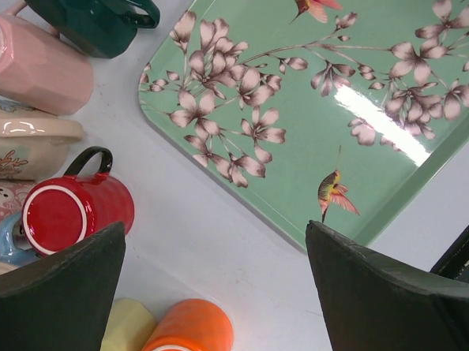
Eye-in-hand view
**Question:** If a scanner bar swept this photo starting at its right side, which would it pass over sooner, the orange mug seen at column 189, row 346 or the teal mug seen at column 101, row 27?
**Answer:** the orange mug

**Question:** If the red mug seen at column 68, row 208 shifted slightly left in the frame, would the horizontal distance between the red mug seen at column 68, row 208 and the orange mug seen at column 189, row 346 shrink?
**Answer:** no

**Question:** If you index the photo as a matrix with rows counted from the top, does the orange mug seen at column 189, row 346 sit in a later row than the red mug seen at column 68, row 208?
**Answer:** yes

**Question:** Would the left arm have the shorter reach to the red mug seen at column 68, row 208, if arms stood at the photo's left and right edges?
**Answer:** yes

**Question:** Sorting the teal mug seen at column 101, row 27 and the red mug seen at column 68, row 208 by pixel row counted from the top, smallest first, which ends up first in the list: the red mug seen at column 68, row 208 or the teal mug seen at column 101, row 27?
**Answer:** the teal mug

